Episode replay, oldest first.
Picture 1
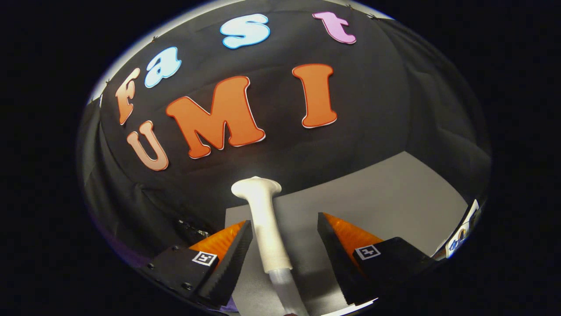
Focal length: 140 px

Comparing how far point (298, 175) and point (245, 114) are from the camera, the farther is point (298, 175).
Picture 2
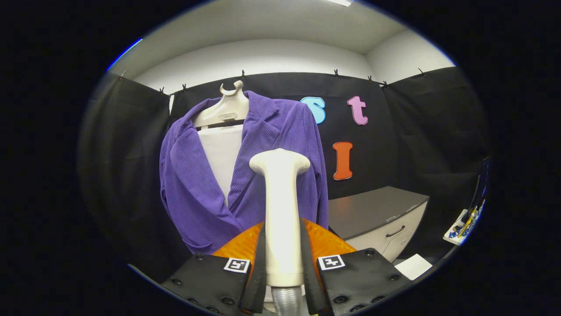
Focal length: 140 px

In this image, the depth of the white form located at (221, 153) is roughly 317 millimeters.
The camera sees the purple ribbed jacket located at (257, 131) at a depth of 313 millimeters.
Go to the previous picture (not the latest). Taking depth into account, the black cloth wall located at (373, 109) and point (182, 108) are 903 millimeters apart.
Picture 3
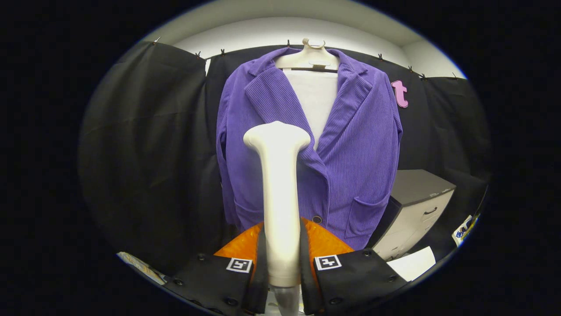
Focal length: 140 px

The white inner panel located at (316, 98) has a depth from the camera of 268 millimeters.
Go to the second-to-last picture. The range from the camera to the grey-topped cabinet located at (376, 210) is 454 millimeters.
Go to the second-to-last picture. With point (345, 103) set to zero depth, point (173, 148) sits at -782 millimeters.
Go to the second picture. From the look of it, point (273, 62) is 1073 millimeters from the camera.
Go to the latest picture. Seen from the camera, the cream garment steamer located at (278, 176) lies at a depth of 127 millimeters.
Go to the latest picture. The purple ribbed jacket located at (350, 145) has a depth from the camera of 268 millimeters.
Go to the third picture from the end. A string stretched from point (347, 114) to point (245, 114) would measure 470 millimeters.
